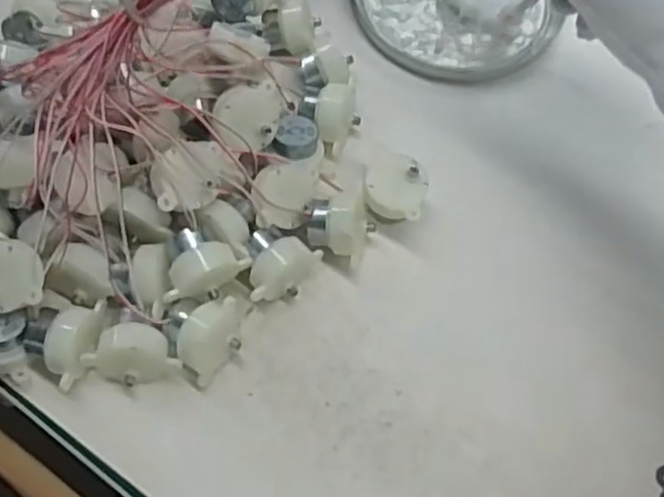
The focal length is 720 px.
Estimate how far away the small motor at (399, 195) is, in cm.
37.3
